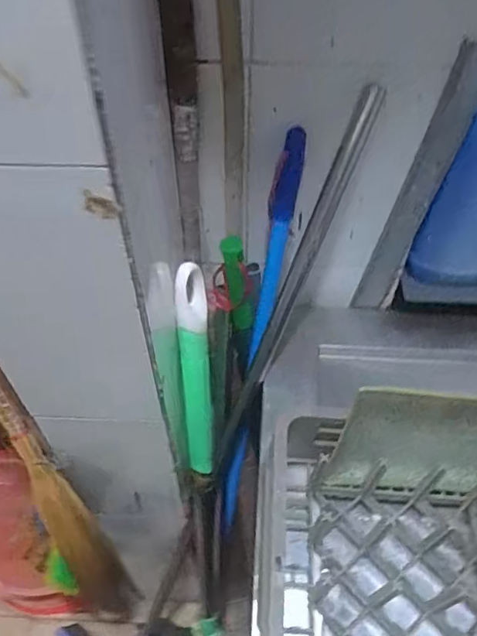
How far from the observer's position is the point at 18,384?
1.745ft

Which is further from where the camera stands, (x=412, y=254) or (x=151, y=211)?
(x=412, y=254)

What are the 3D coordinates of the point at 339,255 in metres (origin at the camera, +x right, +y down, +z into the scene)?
(0.122, -0.073, 0.689)

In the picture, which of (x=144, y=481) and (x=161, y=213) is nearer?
(x=161, y=213)

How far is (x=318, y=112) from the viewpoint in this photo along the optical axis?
55.3cm

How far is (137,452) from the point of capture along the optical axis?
62.5 centimetres

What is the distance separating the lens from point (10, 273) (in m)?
0.421

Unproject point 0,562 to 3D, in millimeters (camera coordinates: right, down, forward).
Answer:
(-490, 502, 1071)

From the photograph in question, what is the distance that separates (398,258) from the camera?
2.261ft

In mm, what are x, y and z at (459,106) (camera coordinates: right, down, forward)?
(204, -192, 544)

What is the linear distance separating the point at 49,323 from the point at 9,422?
7.32 inches

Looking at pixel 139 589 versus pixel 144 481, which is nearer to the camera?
pixel 144 481

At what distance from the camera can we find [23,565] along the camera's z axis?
3.604ft

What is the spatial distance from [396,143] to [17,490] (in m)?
1.062

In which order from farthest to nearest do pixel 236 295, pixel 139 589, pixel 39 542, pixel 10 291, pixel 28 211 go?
pixel 139 589 > pixel 39 542 > pixel 236 295 > pixel 10 291 > pixel 28 211

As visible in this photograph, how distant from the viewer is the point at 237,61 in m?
0.522

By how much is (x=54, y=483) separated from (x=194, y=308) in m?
0.261

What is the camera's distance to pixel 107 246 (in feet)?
1.256

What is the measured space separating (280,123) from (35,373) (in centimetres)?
33.6

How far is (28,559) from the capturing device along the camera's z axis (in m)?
1.110

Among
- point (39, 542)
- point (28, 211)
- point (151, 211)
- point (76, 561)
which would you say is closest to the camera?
point (28, 211)

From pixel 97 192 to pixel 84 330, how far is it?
0.523 feet

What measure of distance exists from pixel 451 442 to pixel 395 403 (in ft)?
0.303
